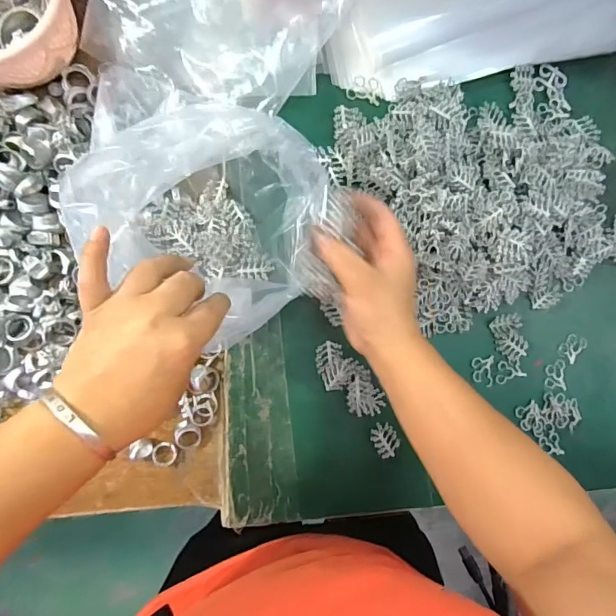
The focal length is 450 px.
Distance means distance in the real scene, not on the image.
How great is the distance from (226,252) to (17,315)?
19.8cm

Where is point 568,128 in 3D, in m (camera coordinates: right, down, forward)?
(0.302, -0.206, 0.479)

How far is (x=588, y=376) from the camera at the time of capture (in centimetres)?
48.0

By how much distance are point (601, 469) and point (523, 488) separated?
0.296 metres

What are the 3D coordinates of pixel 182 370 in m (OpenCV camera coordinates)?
(-0.074, 0.039, 0.290)

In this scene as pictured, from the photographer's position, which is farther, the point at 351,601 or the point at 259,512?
the point at 259,512

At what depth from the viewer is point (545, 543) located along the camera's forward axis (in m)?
0.266

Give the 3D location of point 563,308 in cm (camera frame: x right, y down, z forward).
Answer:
(29.0, 0.0, 47.0)

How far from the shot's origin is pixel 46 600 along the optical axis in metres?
1.194

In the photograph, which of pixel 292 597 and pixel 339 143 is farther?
pixel 339 143

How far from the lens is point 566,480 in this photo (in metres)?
0.284

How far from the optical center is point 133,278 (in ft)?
0.984

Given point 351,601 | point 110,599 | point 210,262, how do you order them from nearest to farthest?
point 351,601 → point 210,262 → point 110,599

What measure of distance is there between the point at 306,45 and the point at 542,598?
18.65 inches

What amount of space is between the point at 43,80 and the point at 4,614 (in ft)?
4.128

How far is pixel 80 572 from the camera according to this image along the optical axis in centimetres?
122.5

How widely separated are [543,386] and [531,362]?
3.0 cm

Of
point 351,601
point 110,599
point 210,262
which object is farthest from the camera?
point 110,599

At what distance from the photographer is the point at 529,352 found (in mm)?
469

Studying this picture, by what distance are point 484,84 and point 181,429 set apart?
0.486 metres

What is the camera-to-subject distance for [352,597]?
0.875 ft

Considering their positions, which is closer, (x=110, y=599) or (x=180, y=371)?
(x=180, y=371)

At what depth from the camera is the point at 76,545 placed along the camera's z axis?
1231 mm
